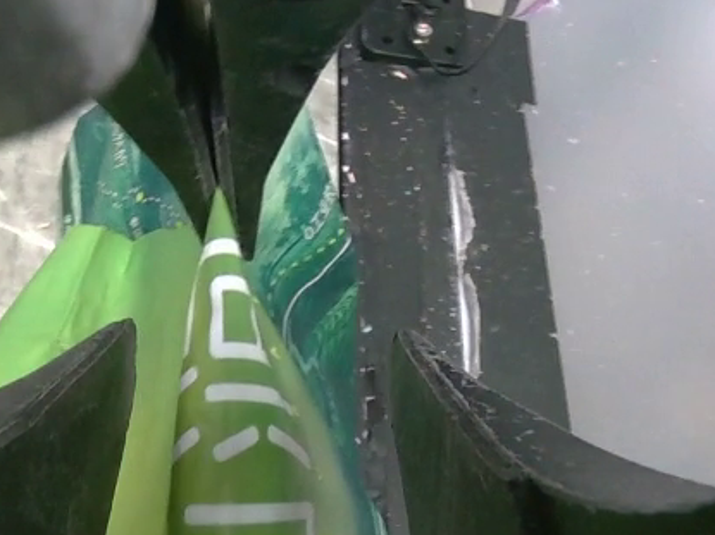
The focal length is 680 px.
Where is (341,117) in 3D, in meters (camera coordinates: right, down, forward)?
(-0.009, -0.086, 0.386)

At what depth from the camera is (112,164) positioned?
0.651ft

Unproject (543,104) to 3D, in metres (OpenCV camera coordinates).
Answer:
(0.114, -0.101, 0.428)

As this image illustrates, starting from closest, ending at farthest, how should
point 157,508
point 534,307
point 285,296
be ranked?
point 157,508
point 285,296
point 534,307

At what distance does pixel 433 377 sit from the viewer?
11.3 cm

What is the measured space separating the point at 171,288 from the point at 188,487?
0.07 metres

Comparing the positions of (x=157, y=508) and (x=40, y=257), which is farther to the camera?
(x=40, y=257)

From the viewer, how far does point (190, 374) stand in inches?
4.90

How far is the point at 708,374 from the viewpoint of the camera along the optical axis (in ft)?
1.28

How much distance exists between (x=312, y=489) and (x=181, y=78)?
0.257 ft

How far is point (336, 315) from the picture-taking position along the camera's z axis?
234 mm

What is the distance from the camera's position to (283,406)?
126 millimetres

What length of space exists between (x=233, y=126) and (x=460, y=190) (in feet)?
0.94

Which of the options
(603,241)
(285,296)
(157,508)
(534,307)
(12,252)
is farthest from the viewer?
(603,241)

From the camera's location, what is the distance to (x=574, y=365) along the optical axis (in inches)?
14.44

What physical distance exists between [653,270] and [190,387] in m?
0.35

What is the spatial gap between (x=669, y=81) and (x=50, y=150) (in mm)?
394

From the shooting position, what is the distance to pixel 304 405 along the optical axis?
0.14 m

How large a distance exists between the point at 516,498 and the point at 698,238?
0.40m

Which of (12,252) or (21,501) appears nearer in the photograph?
(21,501)

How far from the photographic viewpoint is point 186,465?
118 millimetres

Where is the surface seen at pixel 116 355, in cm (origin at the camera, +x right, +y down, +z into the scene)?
(-4.7, 1.7, 12.7)

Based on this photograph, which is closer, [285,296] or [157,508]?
[157,508]
